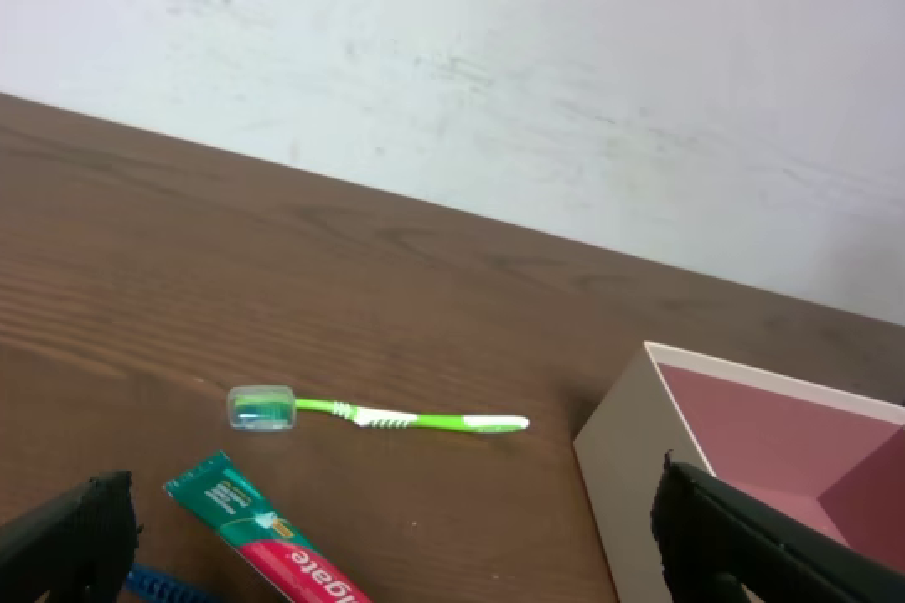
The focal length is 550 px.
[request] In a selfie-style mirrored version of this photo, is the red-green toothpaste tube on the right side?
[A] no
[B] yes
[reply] [B]
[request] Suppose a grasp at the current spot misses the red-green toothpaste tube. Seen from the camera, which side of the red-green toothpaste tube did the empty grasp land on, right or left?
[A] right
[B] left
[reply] [A]
